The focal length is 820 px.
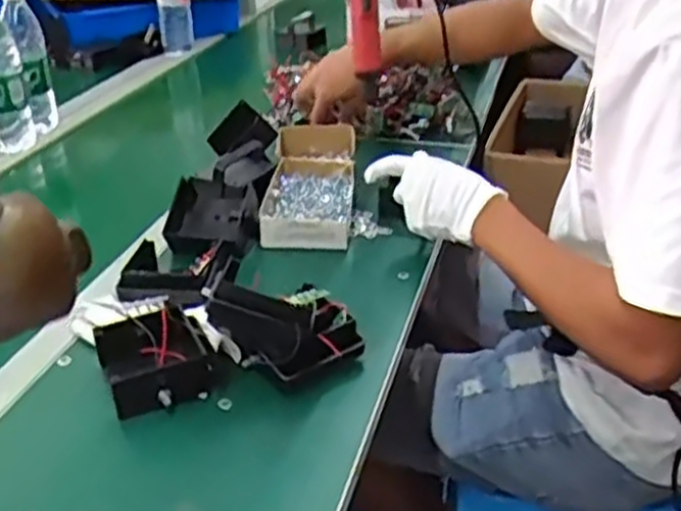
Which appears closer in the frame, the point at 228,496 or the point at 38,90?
the point at 228,496

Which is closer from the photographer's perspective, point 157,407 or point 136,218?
point 157,407

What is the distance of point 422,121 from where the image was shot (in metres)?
1.23

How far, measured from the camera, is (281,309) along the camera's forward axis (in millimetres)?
684

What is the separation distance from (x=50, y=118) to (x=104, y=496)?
2.643ft

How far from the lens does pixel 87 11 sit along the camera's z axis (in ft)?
5.66

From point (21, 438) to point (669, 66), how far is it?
1.959 feet

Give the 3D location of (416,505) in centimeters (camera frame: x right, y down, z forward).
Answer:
(9.7, 32.0, 105.2)

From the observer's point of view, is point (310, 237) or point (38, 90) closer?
point (310, 237)

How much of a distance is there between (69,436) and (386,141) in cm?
68.2

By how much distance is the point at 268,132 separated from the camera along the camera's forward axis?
1.09 m

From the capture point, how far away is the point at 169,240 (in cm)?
90.6

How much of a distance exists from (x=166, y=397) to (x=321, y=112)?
62.7 cm

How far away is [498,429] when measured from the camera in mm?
867

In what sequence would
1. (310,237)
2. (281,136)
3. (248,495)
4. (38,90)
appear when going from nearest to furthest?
(248,495) → (310,237) → (281,136) → (38,90)

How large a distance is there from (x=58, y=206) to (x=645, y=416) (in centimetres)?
96.5

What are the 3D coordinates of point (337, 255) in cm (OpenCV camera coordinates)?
(-0.3, 0.0, 92.9)

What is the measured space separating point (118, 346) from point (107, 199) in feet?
4.01

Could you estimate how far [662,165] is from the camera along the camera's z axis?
683 millimetres

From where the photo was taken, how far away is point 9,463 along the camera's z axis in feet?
2.22

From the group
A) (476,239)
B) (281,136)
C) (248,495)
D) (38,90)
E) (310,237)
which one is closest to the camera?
(248,495)

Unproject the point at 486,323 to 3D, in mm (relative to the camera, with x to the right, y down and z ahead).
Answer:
(206, 97, 1157)

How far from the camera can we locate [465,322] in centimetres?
121.3
